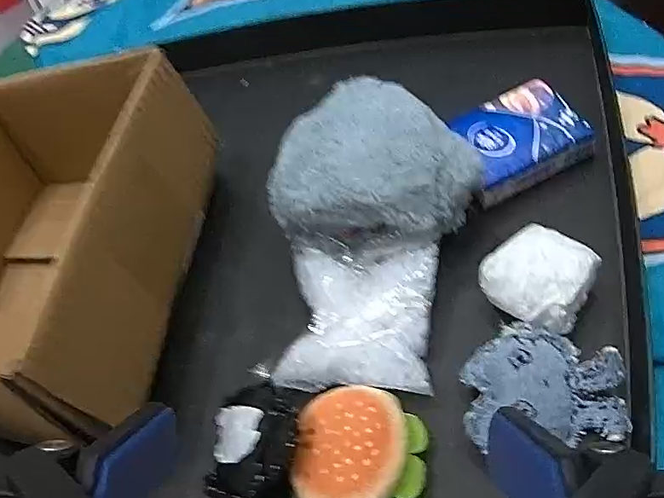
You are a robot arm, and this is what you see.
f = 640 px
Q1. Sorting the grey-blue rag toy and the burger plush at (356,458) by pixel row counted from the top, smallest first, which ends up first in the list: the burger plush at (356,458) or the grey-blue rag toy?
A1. the grey-blue rag toy

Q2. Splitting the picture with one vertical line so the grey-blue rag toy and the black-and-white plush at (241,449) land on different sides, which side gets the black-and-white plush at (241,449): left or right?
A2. left

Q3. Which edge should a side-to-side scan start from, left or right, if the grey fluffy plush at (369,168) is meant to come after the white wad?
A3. right

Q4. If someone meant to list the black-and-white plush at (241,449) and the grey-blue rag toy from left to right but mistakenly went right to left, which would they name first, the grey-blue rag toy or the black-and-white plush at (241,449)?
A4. the grey-blue rag toy

